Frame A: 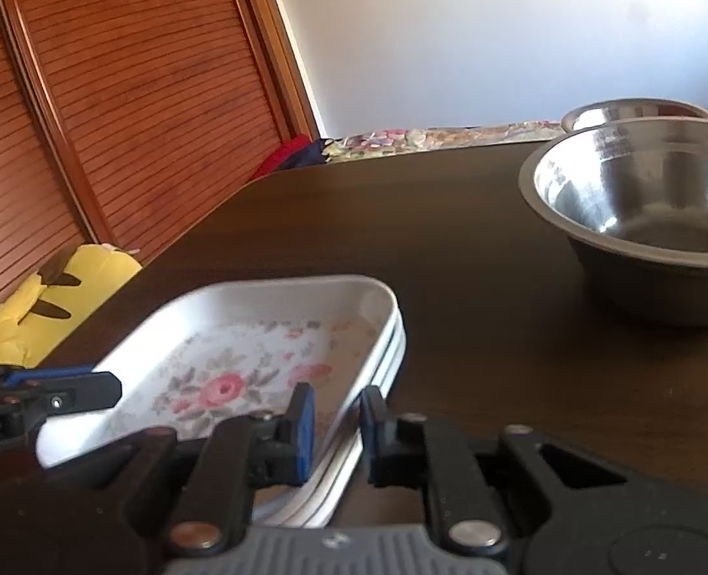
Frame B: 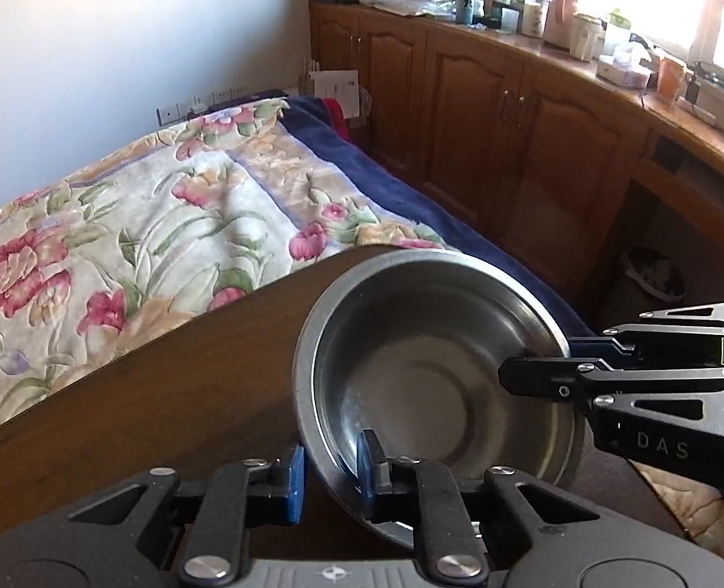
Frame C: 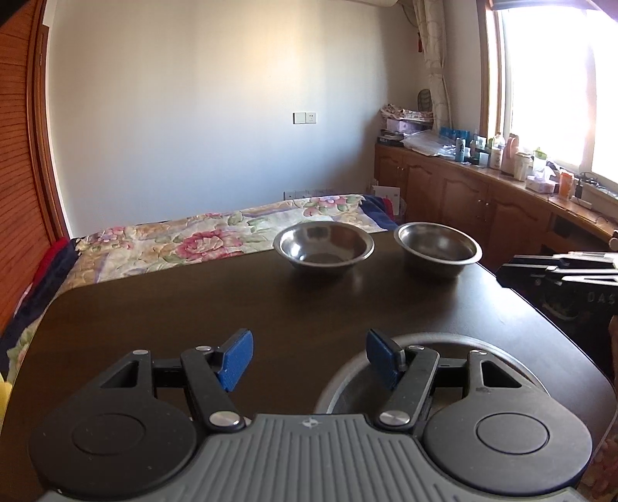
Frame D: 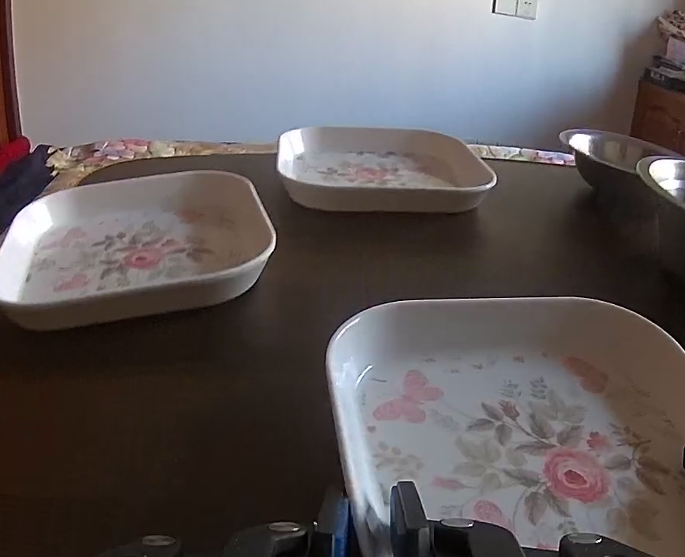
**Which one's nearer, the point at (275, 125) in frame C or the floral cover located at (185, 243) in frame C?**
The floral cover located at (185, 243) in frame C.

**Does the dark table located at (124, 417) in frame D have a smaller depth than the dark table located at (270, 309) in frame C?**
Yes.

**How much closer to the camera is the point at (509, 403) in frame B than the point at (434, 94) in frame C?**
1445mm.

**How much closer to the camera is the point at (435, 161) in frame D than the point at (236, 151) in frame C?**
1368mm.

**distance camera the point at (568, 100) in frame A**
1780mm.

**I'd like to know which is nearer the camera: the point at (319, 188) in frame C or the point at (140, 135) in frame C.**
The point at (140, 135) in frame C.

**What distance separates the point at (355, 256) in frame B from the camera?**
290mm.

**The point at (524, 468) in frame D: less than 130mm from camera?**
No.

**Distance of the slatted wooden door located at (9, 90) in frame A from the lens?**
678mm.

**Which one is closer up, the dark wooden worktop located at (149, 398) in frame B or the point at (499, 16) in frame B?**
The dark wooden worktop located at (149, 398) in frame B.

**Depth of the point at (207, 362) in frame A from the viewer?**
210mm.

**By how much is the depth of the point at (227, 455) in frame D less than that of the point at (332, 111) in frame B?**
907mm.

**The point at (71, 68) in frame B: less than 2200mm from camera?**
Yes.

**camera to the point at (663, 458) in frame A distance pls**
137mm.

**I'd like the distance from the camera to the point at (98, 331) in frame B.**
575mm.

